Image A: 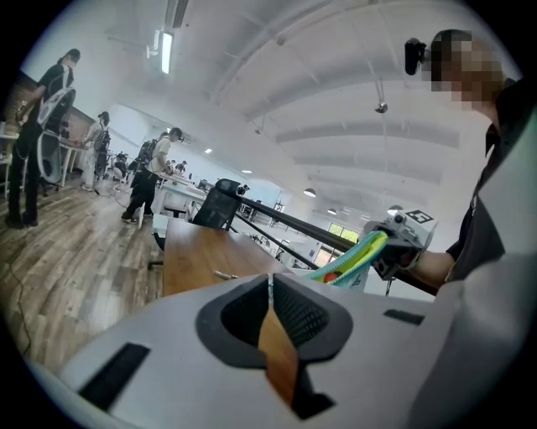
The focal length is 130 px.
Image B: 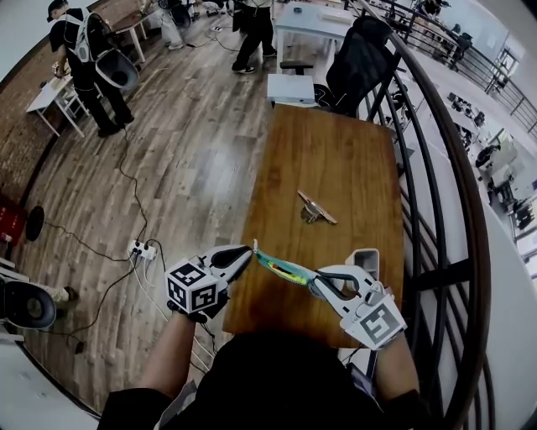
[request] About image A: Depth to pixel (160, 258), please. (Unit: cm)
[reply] 113
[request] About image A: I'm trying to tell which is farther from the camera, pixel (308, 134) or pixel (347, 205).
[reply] pixel (347, 205)
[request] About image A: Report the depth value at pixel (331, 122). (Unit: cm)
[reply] 264
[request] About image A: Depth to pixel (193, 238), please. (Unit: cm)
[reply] 57
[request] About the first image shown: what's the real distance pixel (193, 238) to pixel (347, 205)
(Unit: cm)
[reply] 597
